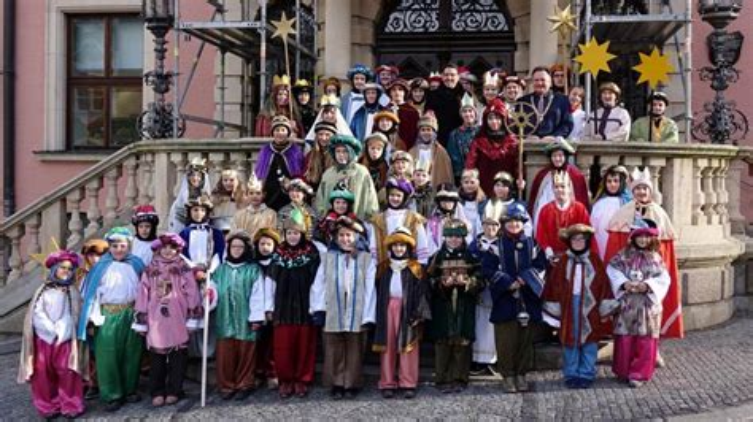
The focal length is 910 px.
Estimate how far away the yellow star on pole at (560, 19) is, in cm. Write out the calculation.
Endpoints: (549, 22), (575, 15)
Physical size ≈ 27.8 cm
Size in pixels = √((575 - 549)² + (22 - 15)²) = 27 px
Depth = focal length × physical size / size in pixels = 910 × 27.8 / 27 = 937.0 cm
